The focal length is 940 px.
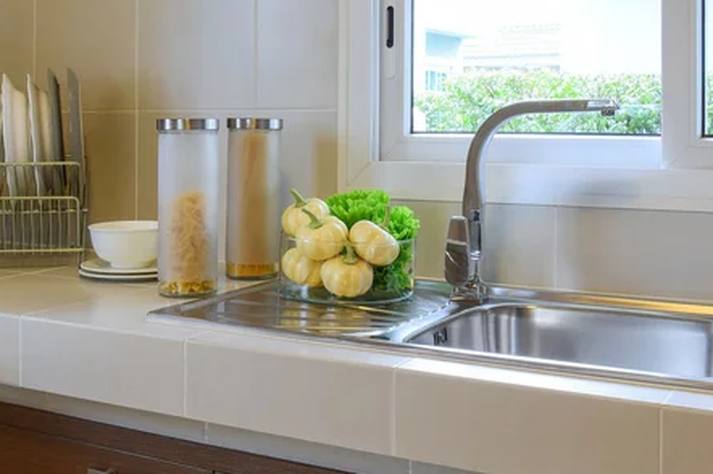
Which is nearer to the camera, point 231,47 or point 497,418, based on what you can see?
point 497,418

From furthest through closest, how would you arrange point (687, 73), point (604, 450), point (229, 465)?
point (687, 73)
point (229, 465)
point (604, 450)

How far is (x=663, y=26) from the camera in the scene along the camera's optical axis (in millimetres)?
1473

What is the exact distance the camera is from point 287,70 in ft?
5.77

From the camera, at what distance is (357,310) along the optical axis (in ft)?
4.48

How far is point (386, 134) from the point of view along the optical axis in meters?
1.73

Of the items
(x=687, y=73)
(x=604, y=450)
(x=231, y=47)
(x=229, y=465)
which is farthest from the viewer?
(x=231, y=47)

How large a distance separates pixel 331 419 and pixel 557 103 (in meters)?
0.62

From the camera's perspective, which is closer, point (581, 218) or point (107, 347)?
point (107, 347)

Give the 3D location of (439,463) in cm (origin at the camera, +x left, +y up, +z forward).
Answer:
(-9, -24, 100)

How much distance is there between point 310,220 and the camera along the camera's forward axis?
4.68ft

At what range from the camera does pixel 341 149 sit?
5.63ft

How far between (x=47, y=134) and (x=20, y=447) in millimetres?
634

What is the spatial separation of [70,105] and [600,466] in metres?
1.25

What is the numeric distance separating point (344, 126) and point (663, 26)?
1.85 feet

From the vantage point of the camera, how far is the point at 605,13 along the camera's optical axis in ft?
5.15

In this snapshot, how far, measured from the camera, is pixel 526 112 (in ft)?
4.75

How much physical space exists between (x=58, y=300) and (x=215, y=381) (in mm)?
406

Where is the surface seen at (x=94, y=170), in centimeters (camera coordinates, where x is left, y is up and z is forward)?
(56, 14, 198)

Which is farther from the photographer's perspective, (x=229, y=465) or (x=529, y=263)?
(x=529, y=263)

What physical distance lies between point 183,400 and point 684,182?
2.68 feet

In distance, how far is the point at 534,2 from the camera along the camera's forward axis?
5.34 ft

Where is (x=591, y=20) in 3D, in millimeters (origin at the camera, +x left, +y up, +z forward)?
(-391, 362, 1579)
